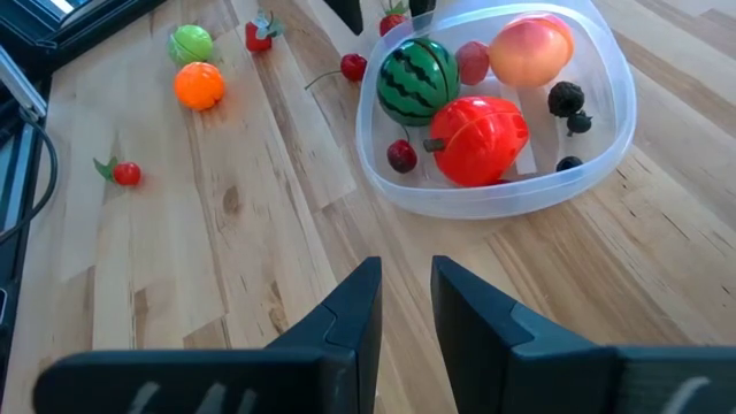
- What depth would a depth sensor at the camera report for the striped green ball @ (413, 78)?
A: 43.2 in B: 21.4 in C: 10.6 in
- C: 10.6 in
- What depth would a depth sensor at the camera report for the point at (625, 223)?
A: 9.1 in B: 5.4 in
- A: 9.1 in
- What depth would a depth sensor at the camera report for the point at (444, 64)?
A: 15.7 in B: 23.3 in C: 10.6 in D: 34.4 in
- C: 10.6 in
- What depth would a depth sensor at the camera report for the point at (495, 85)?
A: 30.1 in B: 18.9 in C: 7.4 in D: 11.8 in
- D: 11.8 in
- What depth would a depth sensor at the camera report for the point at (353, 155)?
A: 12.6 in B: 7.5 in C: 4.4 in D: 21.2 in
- A: 12.6 in
